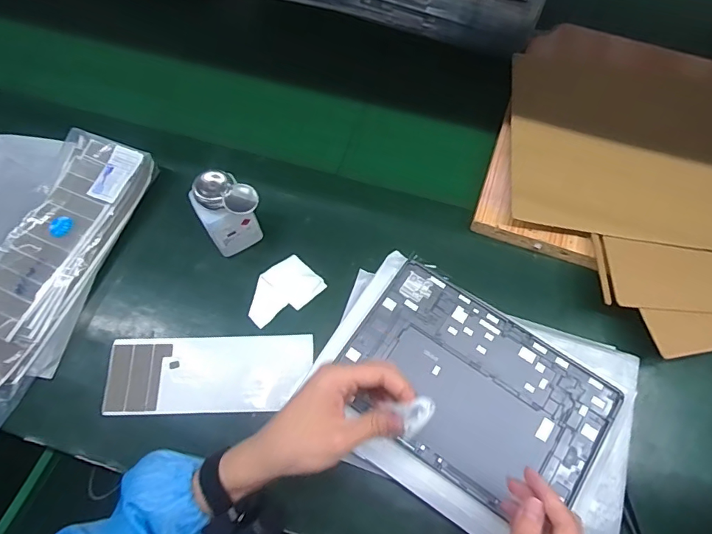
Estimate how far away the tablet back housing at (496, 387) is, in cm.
46.4
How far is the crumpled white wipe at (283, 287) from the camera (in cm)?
52.8
